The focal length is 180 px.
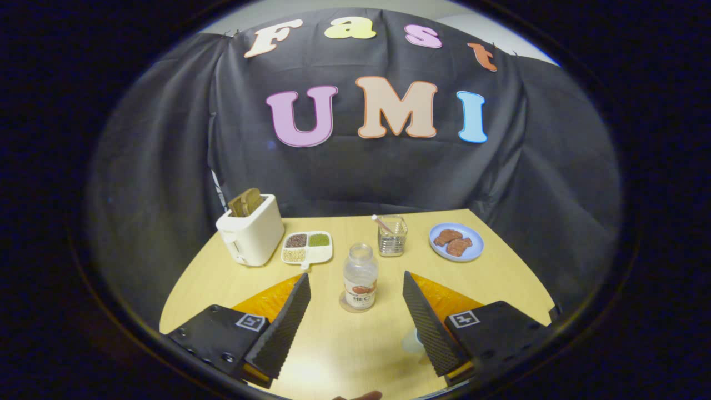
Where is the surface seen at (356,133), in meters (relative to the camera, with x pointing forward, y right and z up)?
(0.656, -0.018, 0.327)

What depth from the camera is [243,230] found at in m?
0.358

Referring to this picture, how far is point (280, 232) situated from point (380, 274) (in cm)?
34.1

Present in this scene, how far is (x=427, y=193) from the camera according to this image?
0.821 meters

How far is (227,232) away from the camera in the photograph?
0.352 metres

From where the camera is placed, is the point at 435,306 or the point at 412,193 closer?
the point at 435,306

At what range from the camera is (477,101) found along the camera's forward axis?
588 millimetres

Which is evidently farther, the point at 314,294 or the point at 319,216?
the point at 319,216

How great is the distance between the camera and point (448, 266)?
0.436 meters

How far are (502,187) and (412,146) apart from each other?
61.3 centimetres

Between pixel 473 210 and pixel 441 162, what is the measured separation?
0.376 metres

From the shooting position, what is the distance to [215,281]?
0.352 m

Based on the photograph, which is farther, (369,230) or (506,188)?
(506,188)

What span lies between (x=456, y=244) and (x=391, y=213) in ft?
1.311

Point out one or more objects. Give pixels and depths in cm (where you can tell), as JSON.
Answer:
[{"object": "round coaster", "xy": [345, 305], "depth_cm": 34.2}, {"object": "pale wooden table", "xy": [333, 355]}, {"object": "bottle", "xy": [360, 275], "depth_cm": 26.2}, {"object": "white toaster", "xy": [251, 229], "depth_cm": 37.9}, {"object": "cup", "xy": [412, 340], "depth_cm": 25.0}, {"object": "clear holder", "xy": [392, 238]}]

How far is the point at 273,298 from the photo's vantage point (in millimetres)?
91

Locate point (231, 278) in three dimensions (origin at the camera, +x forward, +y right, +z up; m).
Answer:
(0.377, -0.364, -0.231)

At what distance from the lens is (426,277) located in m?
0.411
